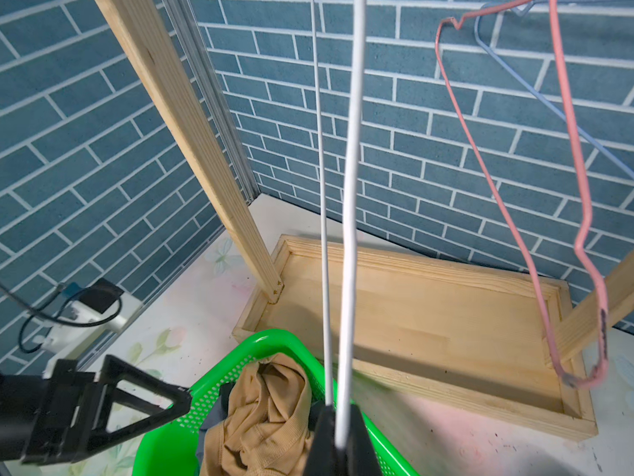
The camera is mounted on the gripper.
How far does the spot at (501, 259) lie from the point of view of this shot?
0.543 m
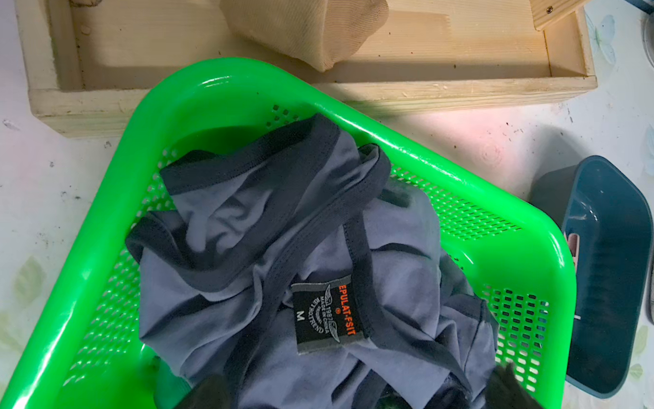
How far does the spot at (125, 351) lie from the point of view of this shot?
0.235 m
